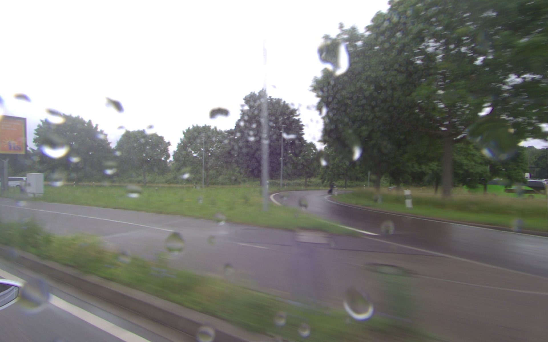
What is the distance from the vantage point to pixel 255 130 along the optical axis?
38.4 meters

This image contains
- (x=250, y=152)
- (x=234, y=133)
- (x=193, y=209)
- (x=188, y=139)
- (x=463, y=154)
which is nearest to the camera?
(x=193, y=209)

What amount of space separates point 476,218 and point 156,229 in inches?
463

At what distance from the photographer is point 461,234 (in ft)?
27.9

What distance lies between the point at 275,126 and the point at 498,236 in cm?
3647

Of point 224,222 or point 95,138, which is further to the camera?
point 95,138

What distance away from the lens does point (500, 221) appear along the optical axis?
34.2 feet

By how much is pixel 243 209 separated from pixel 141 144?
158ft

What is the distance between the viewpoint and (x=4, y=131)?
788 inches

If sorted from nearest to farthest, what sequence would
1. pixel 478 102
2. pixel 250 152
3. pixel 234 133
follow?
pixel 478 102 < pixel 250 152 < pixel 234 133

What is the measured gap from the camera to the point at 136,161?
5506cm

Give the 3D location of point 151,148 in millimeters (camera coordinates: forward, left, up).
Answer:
(50236, 22000, 4879)

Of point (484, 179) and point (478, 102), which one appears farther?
point (484, 179)

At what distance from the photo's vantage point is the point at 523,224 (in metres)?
9.65

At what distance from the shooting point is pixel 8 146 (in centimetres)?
2019

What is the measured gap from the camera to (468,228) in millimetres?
10051

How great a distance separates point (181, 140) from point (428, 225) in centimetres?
5228

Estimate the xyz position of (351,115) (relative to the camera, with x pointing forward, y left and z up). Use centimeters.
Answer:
(1553, -427, 324)

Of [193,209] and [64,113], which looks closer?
[193,209]

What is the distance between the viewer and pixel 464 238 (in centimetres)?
785

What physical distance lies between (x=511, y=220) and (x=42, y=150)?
57404 millimetres

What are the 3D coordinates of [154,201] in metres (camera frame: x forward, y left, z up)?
(12.32, 5.28, -1.08)

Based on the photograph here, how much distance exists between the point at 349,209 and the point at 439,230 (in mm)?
7449
